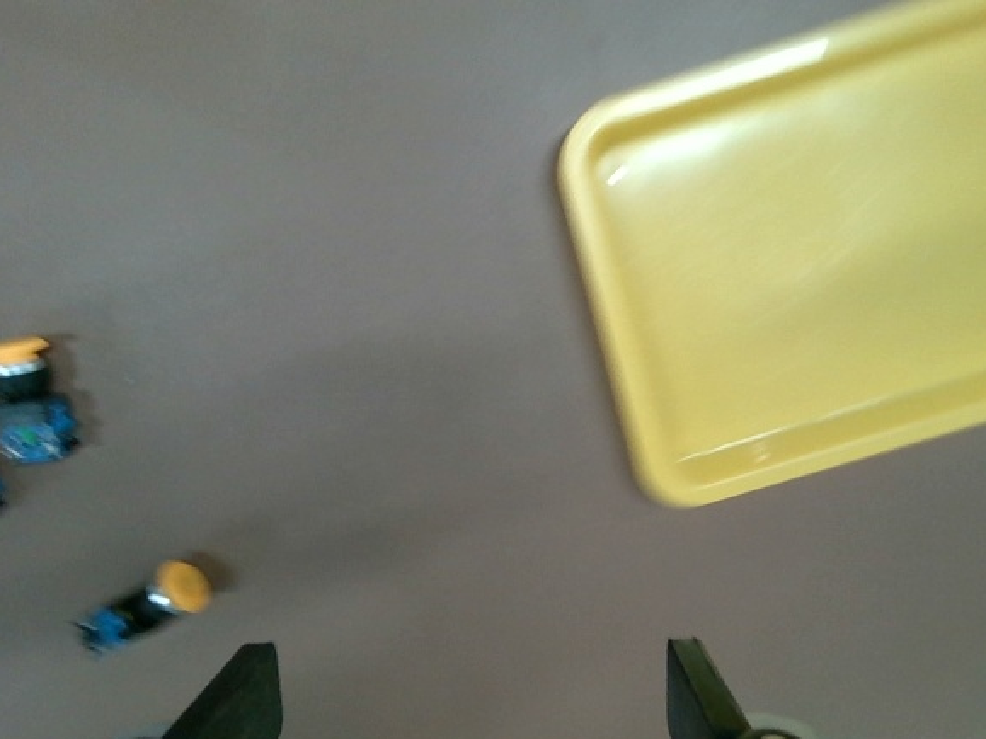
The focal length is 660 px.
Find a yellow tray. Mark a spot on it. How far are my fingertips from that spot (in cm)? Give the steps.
Where the fingertips would meet: at (473, 651), depth ≈ 16.4 cm
Yellow tray: at (813, 220), depth ≈ 43.2 cm
Ahead = object depth − fingertip depth = 43.2 − 16.4 = 26.8 cm
Right of the fingertips ≈ 20.6 cm
Down from the fingertips ≈ -18.6 cm
Straight-line distance = √(ahead² + right² + down²) = √(26.8² + 20.6² + (-18.6)²) = 38.6 cm
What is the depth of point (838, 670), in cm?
51.6
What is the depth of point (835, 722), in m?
0.528
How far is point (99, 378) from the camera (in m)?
0.446
